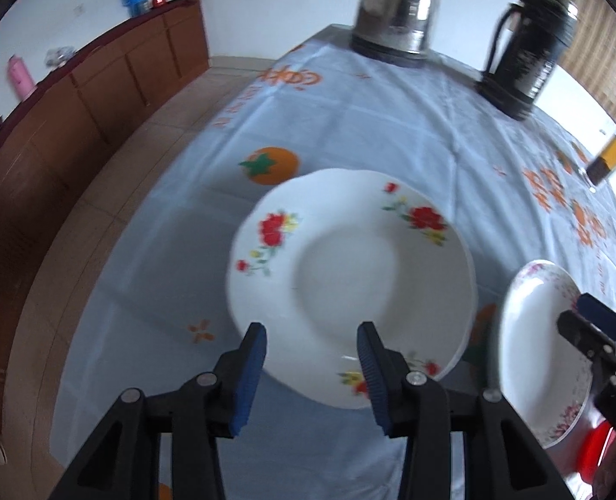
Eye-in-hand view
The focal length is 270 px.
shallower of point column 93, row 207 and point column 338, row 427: point column 338, row 427
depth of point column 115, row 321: 6.8 inches
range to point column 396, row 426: 2.4 inches
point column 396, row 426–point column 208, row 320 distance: 6.1 inches
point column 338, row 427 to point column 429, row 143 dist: 12.3 inches
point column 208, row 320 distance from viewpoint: 7.1 inches
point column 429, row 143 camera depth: 11.0 inches
